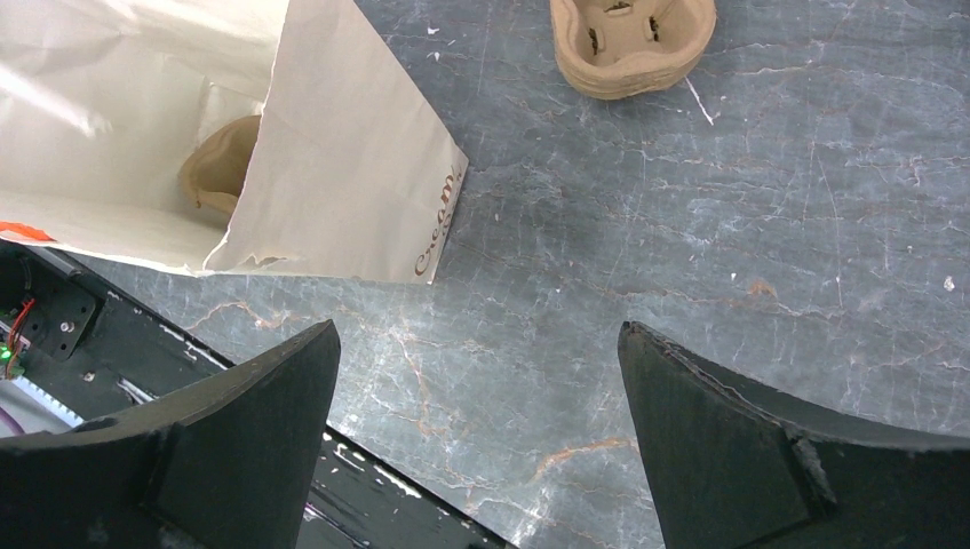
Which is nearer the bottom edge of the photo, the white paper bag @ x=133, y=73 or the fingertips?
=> The fingertips.
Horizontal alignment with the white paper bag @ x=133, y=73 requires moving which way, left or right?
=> Left.
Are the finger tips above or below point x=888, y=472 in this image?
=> Above.
